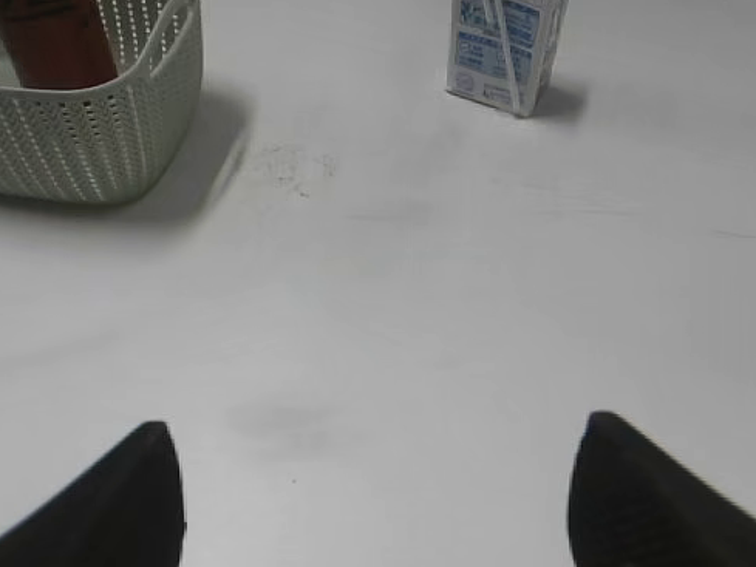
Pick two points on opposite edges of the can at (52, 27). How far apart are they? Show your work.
Real size ≈ 5.0 cm
Edges: (2, 43), (99, 14)
Size in pixels = √((99 − 2)² + (43 − 14)²) = 101 px
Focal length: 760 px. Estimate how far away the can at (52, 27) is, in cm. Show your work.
Depth = focal length × real size / size in pixels = 760 × 5.0 / 101 = 37.6 cm
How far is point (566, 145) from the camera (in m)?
0.48
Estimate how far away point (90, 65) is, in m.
0.40
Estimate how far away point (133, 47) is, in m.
0.51
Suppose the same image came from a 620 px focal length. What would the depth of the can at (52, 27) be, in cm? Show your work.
Depth = focal length × real size / size in pixels = 620 × 5.0 / 101 = 30.7 cm
